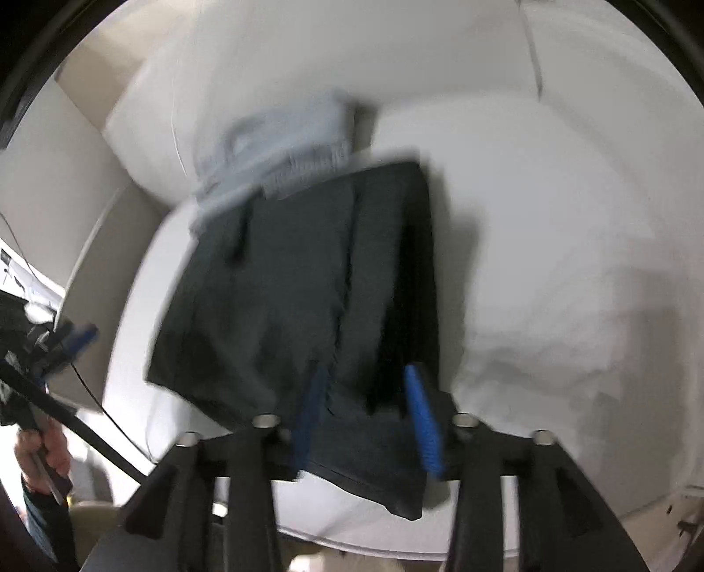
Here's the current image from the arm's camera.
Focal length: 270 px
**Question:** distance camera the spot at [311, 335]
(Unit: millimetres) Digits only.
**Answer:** 173

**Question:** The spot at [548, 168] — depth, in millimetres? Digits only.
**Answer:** 207

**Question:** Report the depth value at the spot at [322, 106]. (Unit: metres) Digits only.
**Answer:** 0.345

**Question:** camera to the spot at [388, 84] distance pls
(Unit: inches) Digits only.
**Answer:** 14.3

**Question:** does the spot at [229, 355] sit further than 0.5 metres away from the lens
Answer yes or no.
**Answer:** no

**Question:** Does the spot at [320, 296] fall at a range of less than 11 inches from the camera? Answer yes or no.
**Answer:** yes

